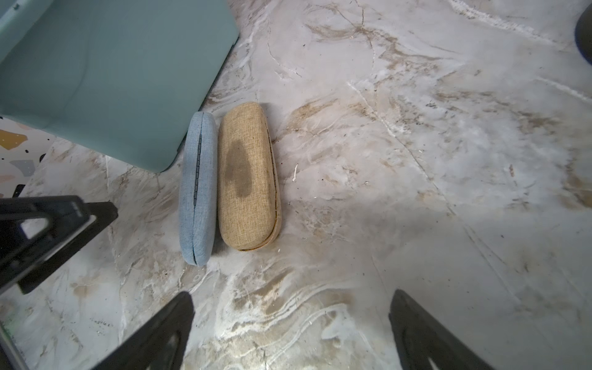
To line the gripper up with the tan case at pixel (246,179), it needs to move 46 millimetres left.
The tan case lies ahead of the gripper tips, along the gripper axis, by 120 millimetres.
